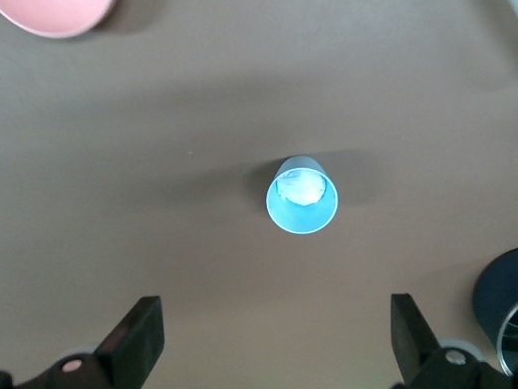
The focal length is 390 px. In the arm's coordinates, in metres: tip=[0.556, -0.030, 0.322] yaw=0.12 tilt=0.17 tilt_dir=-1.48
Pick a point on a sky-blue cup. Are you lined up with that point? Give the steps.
Sky-blue cup: at (297, 219)
Where the gripper would land: (292, 131)
Gap right in the image ≈ 0.005 m
Gap up in the image ≈ -0.093 m
Image right, in the arm's axes = (cos(yaw), sin(yaw)) = (cos(0.12), sin(0.12)) = (0.993, 0.120)
Image up, in the arm's axes = (-sin(yaw), cos(yaw)) = (-0.120, 0.993)
Move = gap right × image right + gap up × image up = 0.005 × (0.993, 0.120) + (-0.093) × (-0.120, 0.993) = (0.016, -0.092) m
Goal = tip + move = (0.556, -0.030) + (0.016, -0.092) = (0.572, -0.122) m
Length of the move = √(0.016² + (-0.092)²) = 0.093 m
Lined up (within 0.02 m)? 0.093 ≥ 0.02, so no
